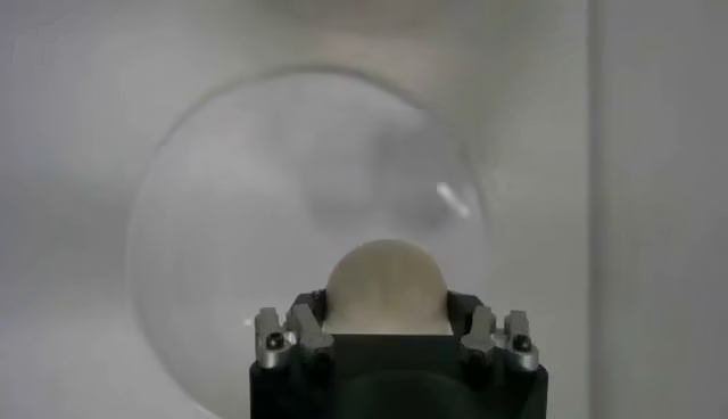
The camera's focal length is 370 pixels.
Prompt: Tell me if the surface at (179, 317) is farther away than the surface at (686, 145).
[a] Yes
[b] No
Response: [b]

Prompt: Along the viewing direction, how far away is the surface at (54, 148)?
[a] 19 centimetres
[b] 31 centimetres
Response: [b]

Prompt: Depth estimate for the surface at (489, 295), please.
[a] 36 centimetres
[b] 70 centimetres
Response: [a]

Prompt: From the camera, how far is the surface at (256, 281)?
[a] 32 centimetres
[b] 260 centimetres
[c] 65 centimetres
[d] 130 centimetres
Response: [a]

Prompt: Tell me the distance between the camera and the surface at (644, 112).
[a] 38 centimetres
[b] 59 centimetres
Response: [a]

Prompt: More than 81 centimetres between the camera and the surface at (573, 399)?
[a] Yes
[b] No
Response: [b]

